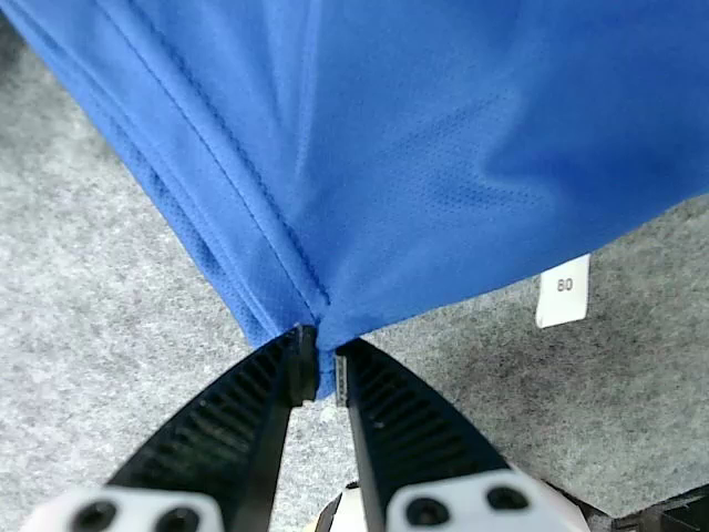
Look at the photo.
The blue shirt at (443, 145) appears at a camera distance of 12.7 cm.
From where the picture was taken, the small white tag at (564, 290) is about 15.4 cm away.
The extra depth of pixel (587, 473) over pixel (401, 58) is 7.0 cm.
